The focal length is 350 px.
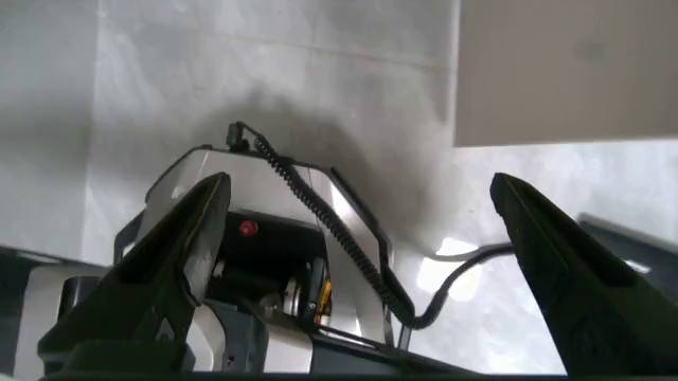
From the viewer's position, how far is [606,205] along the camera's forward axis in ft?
2.17

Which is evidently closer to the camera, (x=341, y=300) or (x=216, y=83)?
(x=341, y=300)

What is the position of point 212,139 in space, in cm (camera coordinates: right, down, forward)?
(-29.9, -11.9, 82.5)

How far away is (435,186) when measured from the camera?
0.73m

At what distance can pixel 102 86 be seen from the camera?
2.869 feet

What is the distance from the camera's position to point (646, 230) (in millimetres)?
655

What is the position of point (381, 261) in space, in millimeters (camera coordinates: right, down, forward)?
(69, 114, 545)

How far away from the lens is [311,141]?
775mm

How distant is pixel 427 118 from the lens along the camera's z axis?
717 millimetres

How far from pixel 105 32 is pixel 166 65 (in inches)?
7.31

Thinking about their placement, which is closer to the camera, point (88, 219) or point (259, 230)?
point (259, 230)

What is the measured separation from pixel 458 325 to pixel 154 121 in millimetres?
860

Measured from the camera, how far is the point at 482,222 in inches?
28.32

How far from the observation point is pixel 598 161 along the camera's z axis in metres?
0.66

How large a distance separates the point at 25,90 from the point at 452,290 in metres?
1.01

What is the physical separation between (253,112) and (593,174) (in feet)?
2.33

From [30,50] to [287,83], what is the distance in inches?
21.29

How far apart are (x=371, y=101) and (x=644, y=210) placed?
22.07 inches

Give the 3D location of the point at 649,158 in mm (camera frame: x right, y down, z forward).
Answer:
(576, -57, 639)

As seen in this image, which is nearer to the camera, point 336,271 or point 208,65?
point 336,271

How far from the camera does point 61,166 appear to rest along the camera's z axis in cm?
86.3
